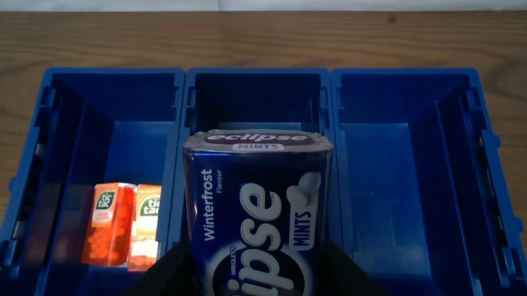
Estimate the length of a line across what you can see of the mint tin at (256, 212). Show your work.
True size ~ 3.5 cm
Edge pixels: (187, 212), (325, 212)
Size in the image = 325 - 187 = 138 px
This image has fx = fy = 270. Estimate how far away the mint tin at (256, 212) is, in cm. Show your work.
Depth = focal length * true size / size in the image = 270 * 3.5 / 138 = 6.8 cm
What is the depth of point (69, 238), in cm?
19.1
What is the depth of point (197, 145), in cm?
6.7
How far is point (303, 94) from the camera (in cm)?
20.9
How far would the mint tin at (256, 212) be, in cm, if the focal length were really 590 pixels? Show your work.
Depth = focal length * true size / size in the image = 590 * 3.5 / 138 = 15.0 cm
